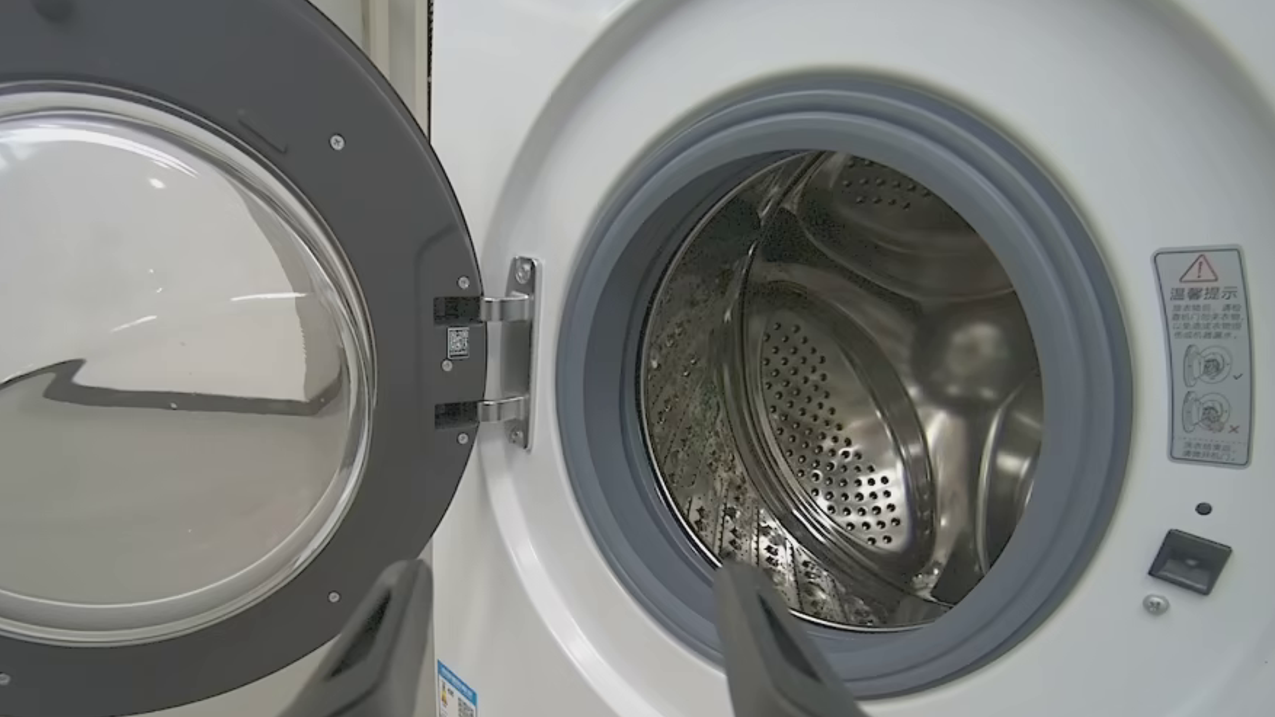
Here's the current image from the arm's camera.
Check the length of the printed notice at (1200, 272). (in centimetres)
The physical length of the printed notice at (1200, 272) comes to roughly 8.1 cm.
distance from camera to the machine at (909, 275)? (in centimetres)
The estimated depth of the machine at (909, 275) from the camera is 62.4 cm.
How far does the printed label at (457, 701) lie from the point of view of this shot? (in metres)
The depth of the printed label at (457, 701) is 0.692 m.
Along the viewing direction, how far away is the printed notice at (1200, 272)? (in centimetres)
Measured from the camera, the printed notice at (1200, 272) is 25.4 cm away.
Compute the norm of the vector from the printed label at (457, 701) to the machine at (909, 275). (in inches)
A straight line from the printed label at (457, 701) to the machine at (909, 275) would be 22.5 in long.
